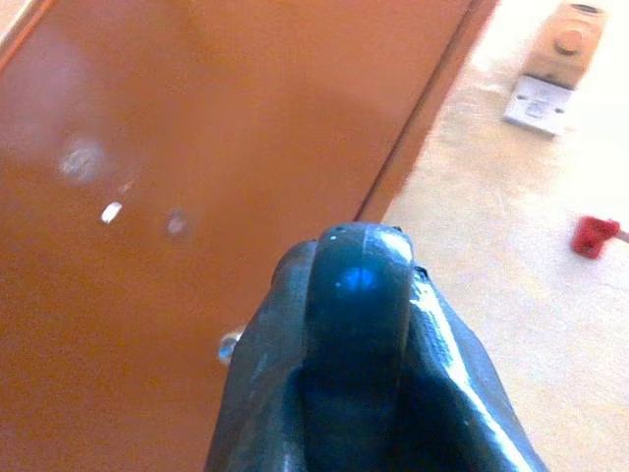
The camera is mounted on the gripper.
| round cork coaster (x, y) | Can't see any round cork coaster |
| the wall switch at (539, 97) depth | 68.7 cm |
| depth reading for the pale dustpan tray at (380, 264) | Can't see any pale dustpan tray |
